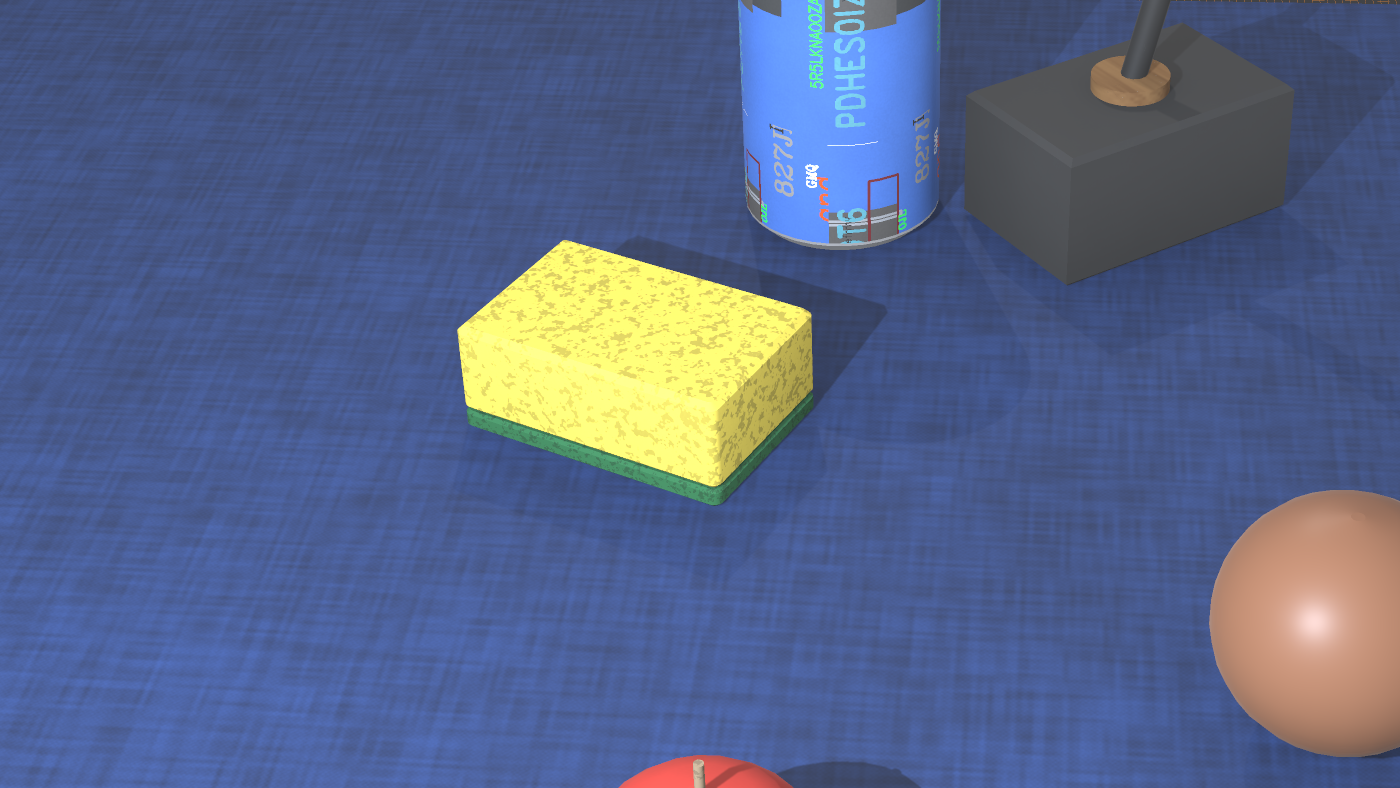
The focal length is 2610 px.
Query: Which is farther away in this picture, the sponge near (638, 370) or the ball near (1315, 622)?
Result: Farther: the sponge
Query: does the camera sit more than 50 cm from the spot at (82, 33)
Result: Yep.
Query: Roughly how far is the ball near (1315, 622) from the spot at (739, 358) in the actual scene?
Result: Just about 20.1 cm.
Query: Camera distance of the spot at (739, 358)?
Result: The camera is 75.8 cm from the spot at (739, 358).
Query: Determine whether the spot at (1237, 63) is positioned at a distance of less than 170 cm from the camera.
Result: Yep.
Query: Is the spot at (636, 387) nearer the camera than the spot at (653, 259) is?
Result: Yep.
